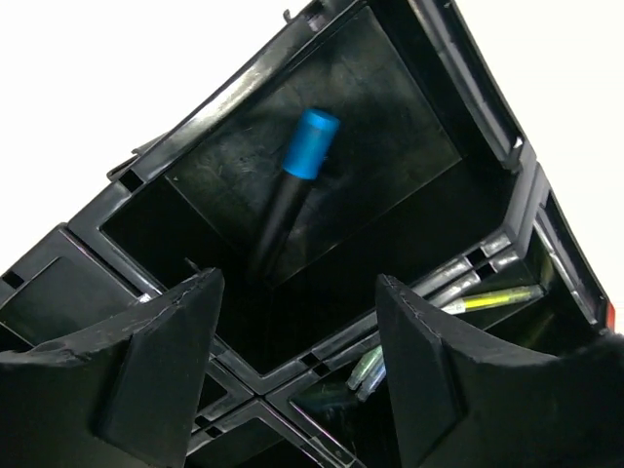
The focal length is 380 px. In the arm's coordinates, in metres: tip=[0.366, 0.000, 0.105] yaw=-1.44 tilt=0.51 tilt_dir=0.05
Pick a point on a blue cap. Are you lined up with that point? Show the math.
Blue cap: at (311, 143)
Where the gripper would land: (296, 217)
Offset right in the image ≈ 0.008 m
Offset up in the image ≈ 0.042 m
Image right, in the arm's axes = (cos(yaw), sin(yaw)) = (cos(-1.44), sin(-1.44)) = (0.130, -0.991)
Image up, in the arm's axes = (-sin(yaw), cos(yaw)) = (0.991, 0.130)
Move = offset right × image right + offset up × image up = 0.008 × (0.130, -0.991) + 0.042 × (0.991, 0.130) = (0.043, -0.002) m
New position = tip + move = (0.366, 0.000) + (0.043, -0.002) = (0.409, -0.002) m
Length of the move = √(0.043² + (-0.002)²) = 0.043 m
Lined up (within 0.02 m)? 0.043 ≥ 0.02, so no
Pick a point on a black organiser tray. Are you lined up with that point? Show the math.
Black organiser tray: at (245, 88)
Where the gripper would land: (296, 217)
Offset right in the image ≈ -0.017 m
Offset up in the image ≈ 0.070 m
Image right, in the arm's axes = (cos(yaw), sin(yaw)) = (cos(-1.44), sin(-1.44)) = (0.130, -0.991)
Image up, in the arm's axes = (-sin(yaw), cos(yaw)) = (0.991, 0.130)
Move = offset right × image right + offset up × image up = -0.017 × (0.130, -0.991) + 0.070 × (0.991, 0.130) = (0.067, 0.026) m
New position = tip + move = (0.366, 0.000) + (0.067, 0.026) = (0.433, 0.026) m
Length of the move = √(0.067² + 0.026²) = 0.072 m
Lined up (within 0.02 m)? 0.072 ≥ 0.02, so no
